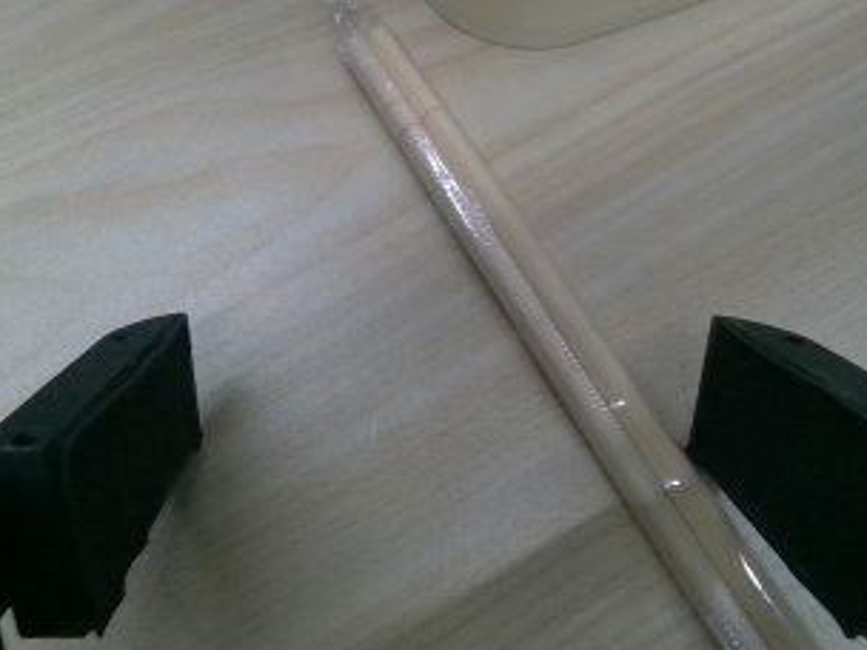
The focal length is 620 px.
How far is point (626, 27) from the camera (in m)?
0.136
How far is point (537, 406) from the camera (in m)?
0.106
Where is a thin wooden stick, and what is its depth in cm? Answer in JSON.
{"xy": [740, 605], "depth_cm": 9.4}
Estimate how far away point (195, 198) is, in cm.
12.1
